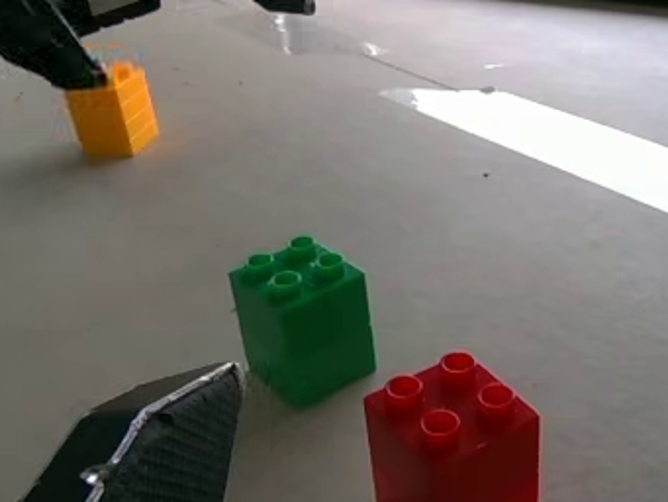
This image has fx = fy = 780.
Planning a pinch grasp on the green cube at (304, 312): how wide is it? (Unit: metres) Answer in JSON.
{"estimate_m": 0.041}

Which is nearer in depth, the red cube at (451, 434) or the green cube at (304, 312)? Answer in JSON.
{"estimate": "red cube"}

What depth does the camera see the yellow-orange cube at (112, 116) at? (Unit: metres) Answer in JSON.
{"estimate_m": 0.390}

How much is the distance from the green cube at (304, 312) to the yellow-orange cube at (112, 116)? (Unit: metres) Answer in JSON.
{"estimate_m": 0.230}

